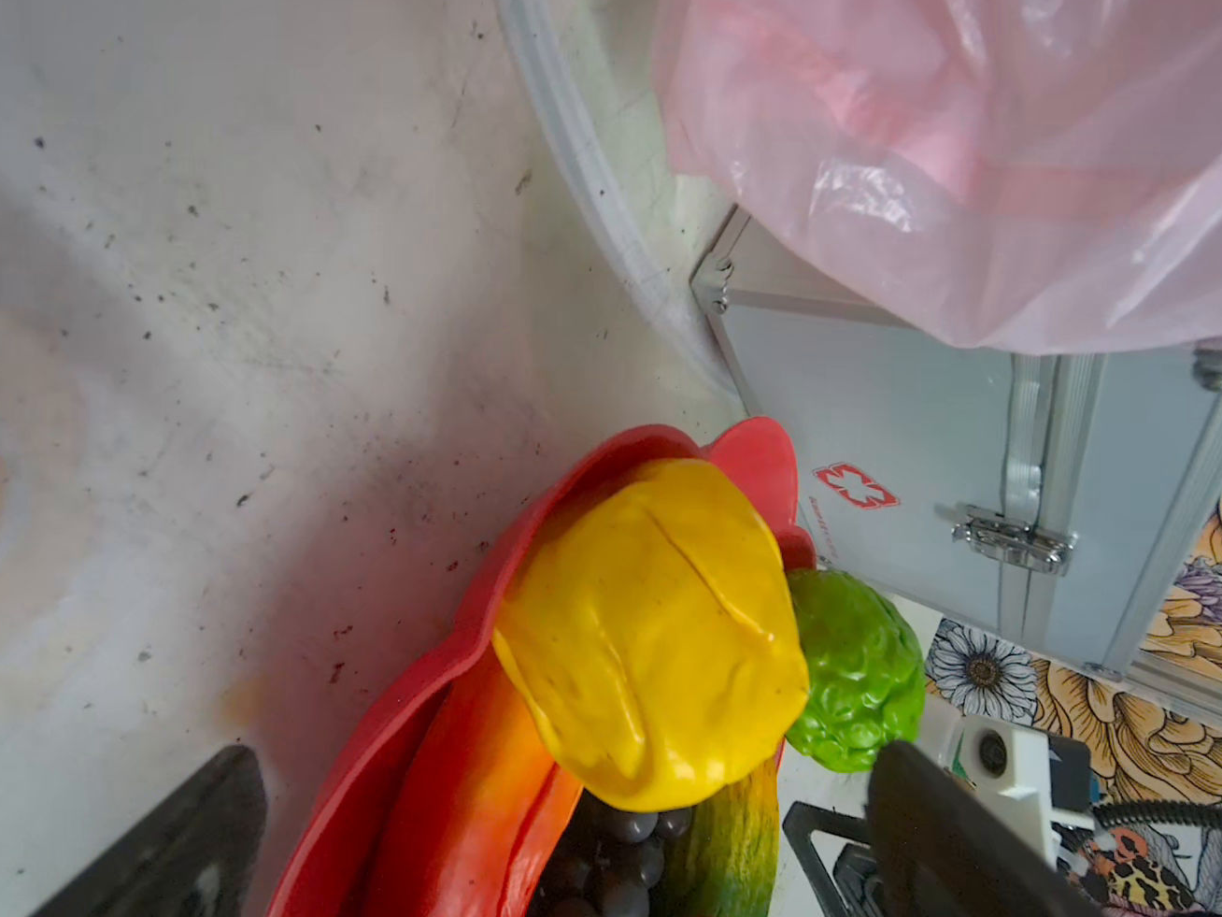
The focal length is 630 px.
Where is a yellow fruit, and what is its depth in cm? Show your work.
Position in the image: (651, 634)
Edge pixels: (570, 523), (757, 768)
Size in pixels = sqrt((757 - 570)**2 + (768 - 523)**2) = 308 px
Physical size ~ 6.5 cm
Distance = focal length * physical size / size in pixels = 630 * 6.5 / 308 = 13.3 cm
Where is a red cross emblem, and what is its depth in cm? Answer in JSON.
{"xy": [855, 486], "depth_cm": 29.3}
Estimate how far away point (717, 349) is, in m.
0.263
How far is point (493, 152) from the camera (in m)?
0.165
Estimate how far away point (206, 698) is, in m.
0.143
